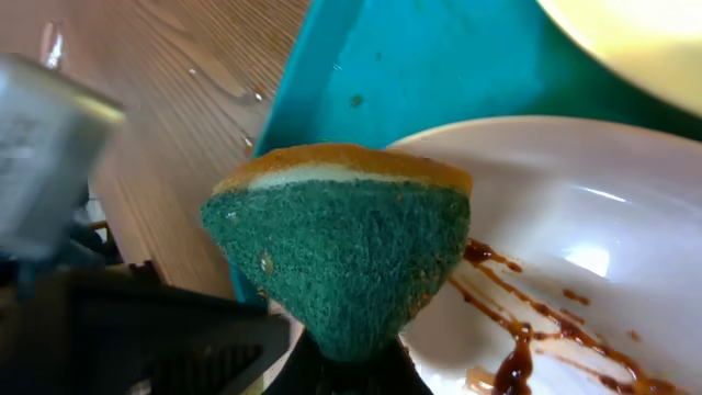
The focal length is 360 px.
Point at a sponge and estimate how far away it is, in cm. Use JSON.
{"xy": [337, 218], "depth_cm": 6.8}
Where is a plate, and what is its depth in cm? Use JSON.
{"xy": [586, 201], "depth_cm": 9.7}
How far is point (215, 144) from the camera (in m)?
0.240
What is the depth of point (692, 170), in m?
0.076
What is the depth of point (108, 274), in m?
0.121
